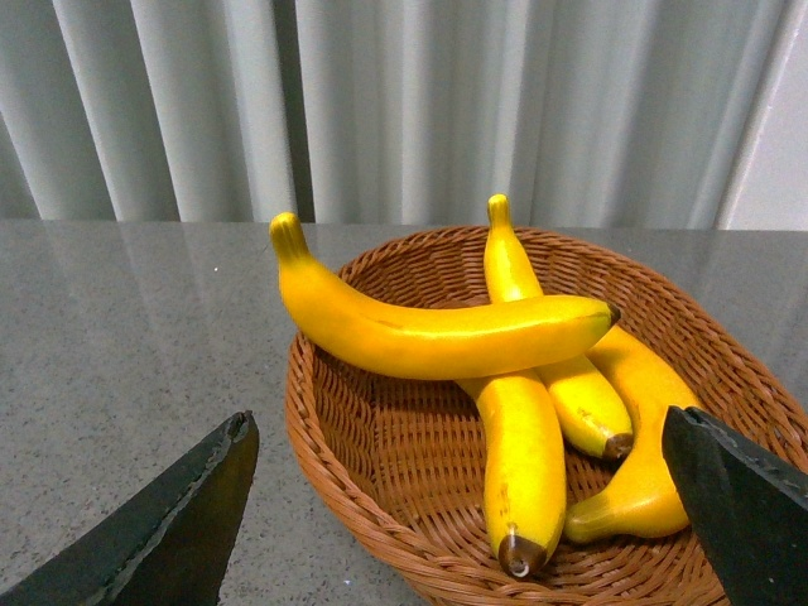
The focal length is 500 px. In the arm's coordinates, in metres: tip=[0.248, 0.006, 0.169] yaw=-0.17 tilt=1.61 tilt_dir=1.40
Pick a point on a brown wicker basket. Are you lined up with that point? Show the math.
Brown wicker basket: at (392, 448)
Going straight down, the gripper lands: below the picture
Offset right in the picture ≈ -0.019 m
Offset up in the picture ≈ 0.143 m
Picture right, in the arm's axes = (cos(yaw), sin(yaw)) = (cos(-0.17), sin(-0.17)) = (0.986, -0.169)
Picture up, in the arm's axes = (-sin(yaw), cos(yaw)) = (0.169, 0.986)
Move = offset right × picture right + offset up × picture up = -0.019 × (0.986, -0.169) + 0.143 × (0.169, 0.986) = (0.005, 0.144) m
Goal = tip + move = (0.248, 0.006) + (0.005, 0.144) = (0.253, 0.150) m
Length of the move = √(0.005² + 0.144²) = 0.144 m
Lined up (within 0.02 m)? 0.144 ≥ 0.02, so no
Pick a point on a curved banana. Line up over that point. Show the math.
Curved banana: at (640, 505)
Going straight down, the gripper lands: below the picture
Offset right in the picture ≈ 0.097 m
Offset up in the picture ≈ 0.082 m
Picture right, in the arm's axes = (cos(yaw), sin(yaw)) = (cos(-0.17), sin(-0.17)) = (0.986, -0.169)
Picture up, in the arm's axes = (-sin(yaw), cos(yaw)) = (0.169, 0.986)
Move = offset right × picture right + offset up × picture up = 0.097 × (0.986, -0.169) + 0.082 × (0.169, 0.986) = (0.110, 0.064) m
Goal = tip + move = (0.248, 0.006) + (0.110, 0.064) = (0.358, 0.070) m
Length of the move = √(0.110² + 0.064²) = 0.127 m
Already lined up (within 0.02 m)? 0.127 ≥ 0.02, so no
